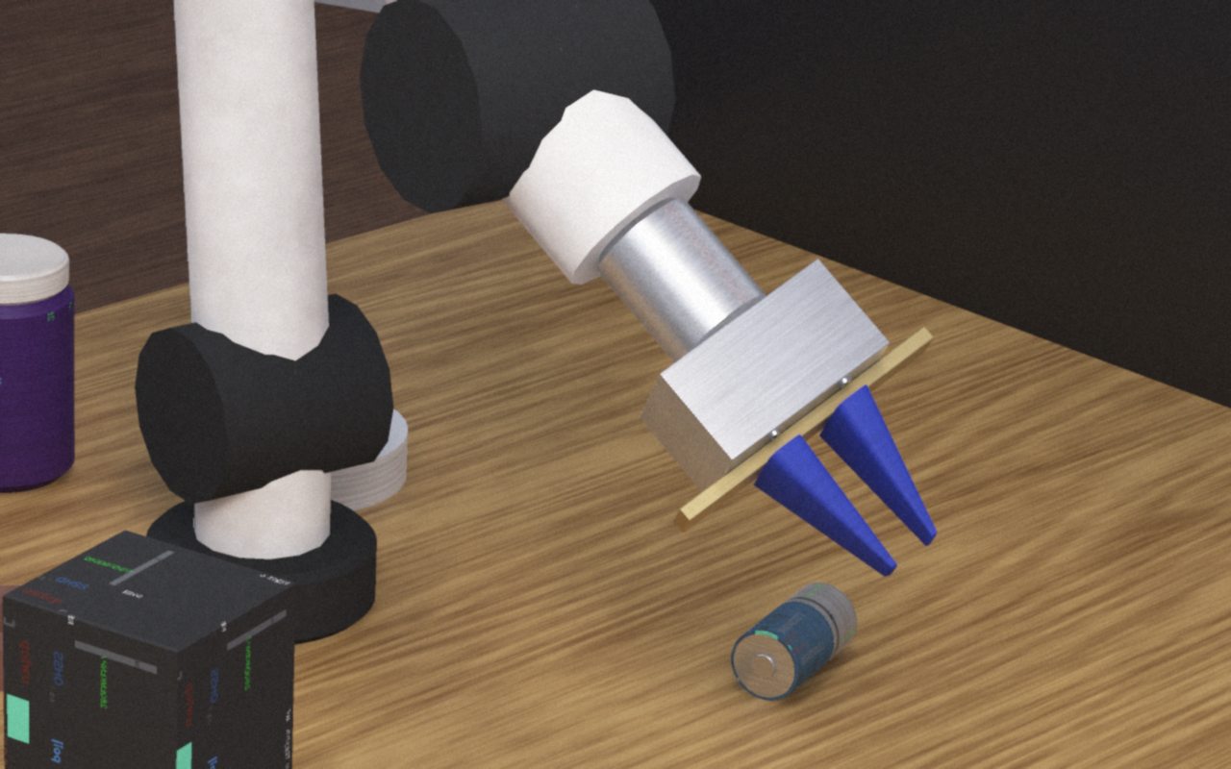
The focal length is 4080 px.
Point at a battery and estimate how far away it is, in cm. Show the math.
Pixel: (793, 641)
Edges: (770, 612), (817, 669)
Size in the image = √((817 - 770)² + (669 - 612)²) = 74 px
Real size ≈ 3.2 cm
Distance from the camera = focal length × real size / size in the image = 4080 × 3.2 / 74 = 176.4 cm
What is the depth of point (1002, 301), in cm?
223.2
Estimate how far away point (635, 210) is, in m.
1.47
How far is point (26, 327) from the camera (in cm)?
192.6
